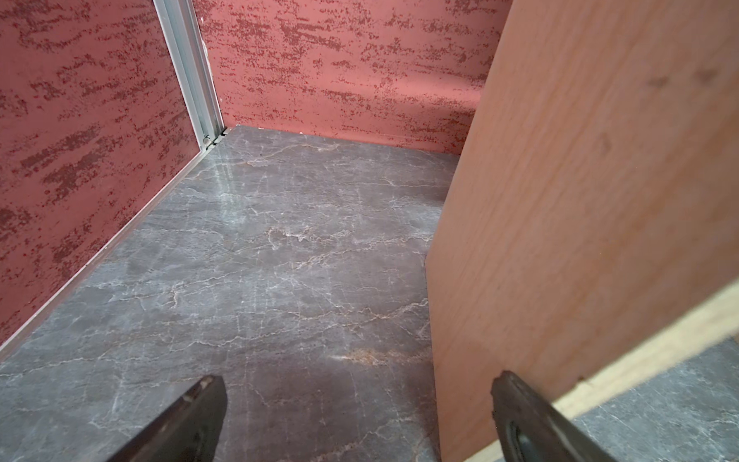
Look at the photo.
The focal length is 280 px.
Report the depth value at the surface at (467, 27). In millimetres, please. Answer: Estimated at 348 millimetres.
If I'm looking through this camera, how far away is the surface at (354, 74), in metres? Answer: About 0.391 metres from the camera.
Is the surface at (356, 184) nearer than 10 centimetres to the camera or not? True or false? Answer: False.
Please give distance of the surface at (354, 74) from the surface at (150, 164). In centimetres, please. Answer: Roughly 29.5 centimetres.
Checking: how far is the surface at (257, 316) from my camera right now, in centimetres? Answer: It's about 20.9 centimetres away.
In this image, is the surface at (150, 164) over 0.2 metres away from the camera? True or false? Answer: True.
